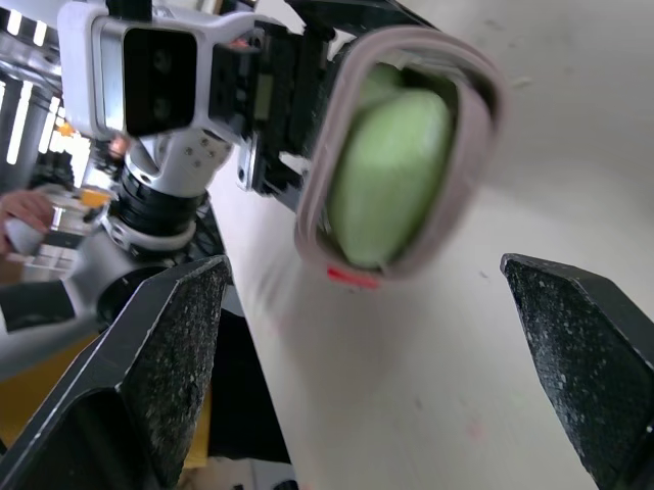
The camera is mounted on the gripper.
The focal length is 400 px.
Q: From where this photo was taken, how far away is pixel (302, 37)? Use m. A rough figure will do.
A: About 0.17 metres.
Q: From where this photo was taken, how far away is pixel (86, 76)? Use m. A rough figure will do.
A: About 0.14 metres.
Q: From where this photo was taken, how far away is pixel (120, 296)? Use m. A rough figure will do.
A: About 0.30 metres.
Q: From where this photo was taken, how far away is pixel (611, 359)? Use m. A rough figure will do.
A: About 0.06 metres.
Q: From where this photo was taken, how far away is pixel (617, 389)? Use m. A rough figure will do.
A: About 0.06 metres.
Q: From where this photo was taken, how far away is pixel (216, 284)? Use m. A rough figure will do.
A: About 0.09 metres.
